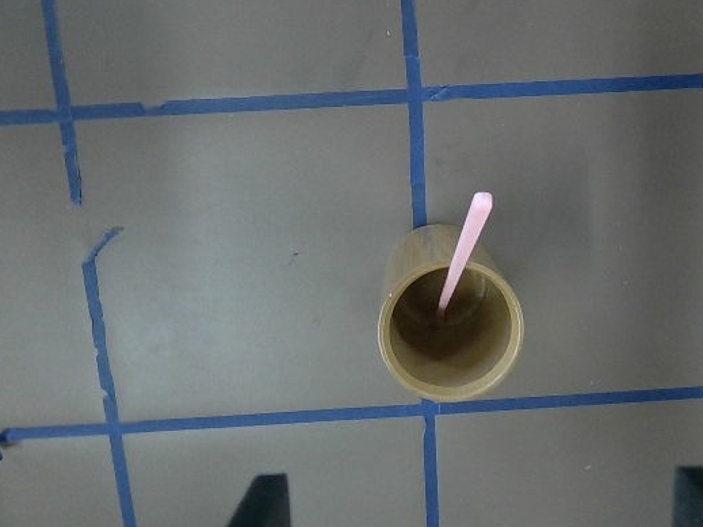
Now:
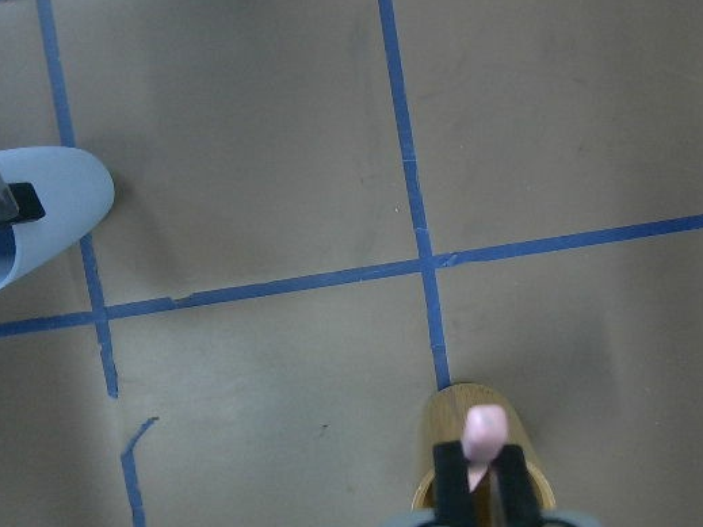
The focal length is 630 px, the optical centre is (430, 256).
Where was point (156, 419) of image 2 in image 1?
[121, 229]
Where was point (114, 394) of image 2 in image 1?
[77, 200]
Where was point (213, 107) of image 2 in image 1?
out of view
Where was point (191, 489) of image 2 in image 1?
[154, 305]
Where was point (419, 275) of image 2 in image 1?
[405, 106]
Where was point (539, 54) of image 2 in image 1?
out of view
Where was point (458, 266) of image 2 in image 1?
[447, 101]
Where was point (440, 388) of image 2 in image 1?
[416, 226]
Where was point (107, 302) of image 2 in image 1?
[73, 102]
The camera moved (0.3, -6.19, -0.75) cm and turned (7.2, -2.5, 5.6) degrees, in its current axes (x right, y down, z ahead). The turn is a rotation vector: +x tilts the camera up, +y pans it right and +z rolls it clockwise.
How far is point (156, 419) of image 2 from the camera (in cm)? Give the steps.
In image 1: (121, 229)
Lens distortion: small
Corrected for the turn = (121, 229) rotated by (-7.2, 2.5, -5.6) degrees = (156, 337)
Disparity in y = 337 - 419 = -82 px
Pixels from centre = 337 - 256 = 81 px
Depth = (focal length · move down - pixels from centre · move ahead) / disparity = (630 · (-6.19) - 81 · (-0.75)) / (-82) = (-3899.7 - (-60.75)) / (-82) = -3838.95 / (-82) = 46.8 cm
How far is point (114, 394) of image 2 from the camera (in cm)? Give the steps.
In image 1: (77, 200)
Lens distortion: small
Corrected for the turn = (77, 200) rotated by (-7.2, 2.5, -5.6) degrees = (112, 312)
Disparity in y = 312 - 394 = -82 px
Pixels from centre = 312 - 256 = 56 px
Depth = (focal length · move down - pixels from centre · move ahead) / disparity = (630 · (-6.19) - 56 · (-0.75)) / (-82) = (-3899.7 - (-42)) / (-82) = -3857.7 / (-82) = 47.0 cm
